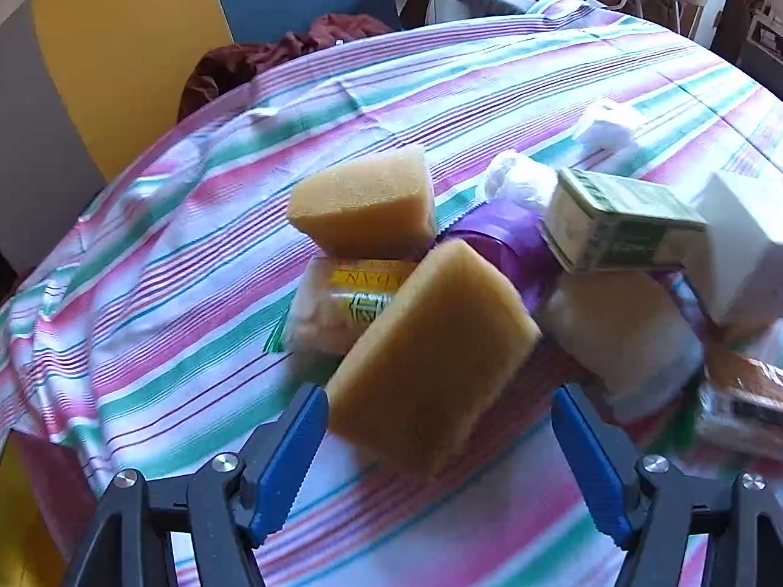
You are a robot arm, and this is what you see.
After a quarter turn to the left, which edge would the white box at (755, 227) be closer to, the top or bottom? Answer: top
If I push the white box at (755, 227) from its left side, will it move away from the centre or toward the centre of the photo? Answer: away from the centre
